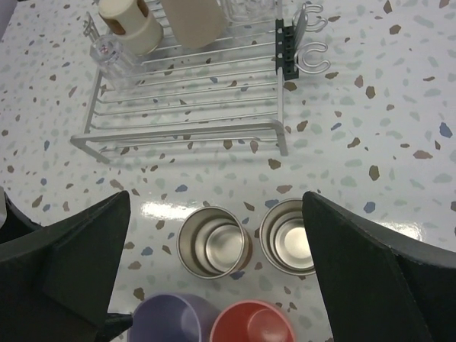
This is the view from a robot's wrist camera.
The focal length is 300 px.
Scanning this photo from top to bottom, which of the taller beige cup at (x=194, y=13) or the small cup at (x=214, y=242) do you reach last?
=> The small cup.
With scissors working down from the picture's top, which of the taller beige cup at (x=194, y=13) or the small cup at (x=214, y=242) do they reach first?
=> The taller beige cup.
